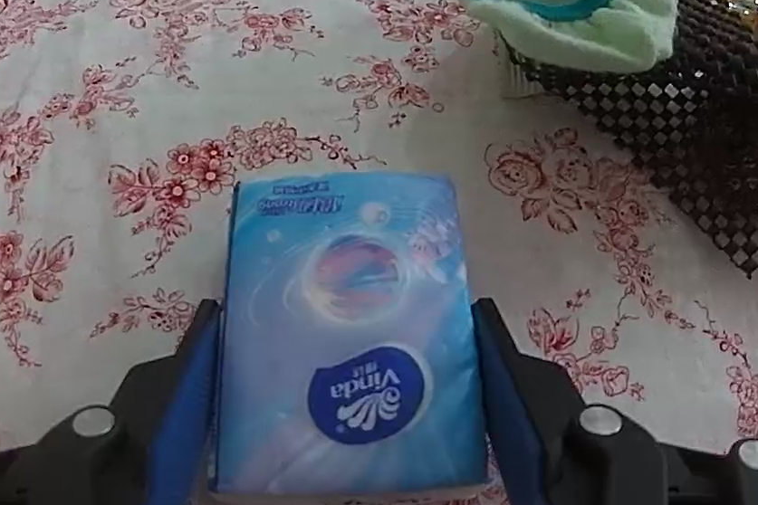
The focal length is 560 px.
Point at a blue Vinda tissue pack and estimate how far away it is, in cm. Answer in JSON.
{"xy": [346, 366], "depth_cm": 10.1}
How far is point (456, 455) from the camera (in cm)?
9.1
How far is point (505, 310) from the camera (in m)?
0.131
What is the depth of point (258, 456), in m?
0.091
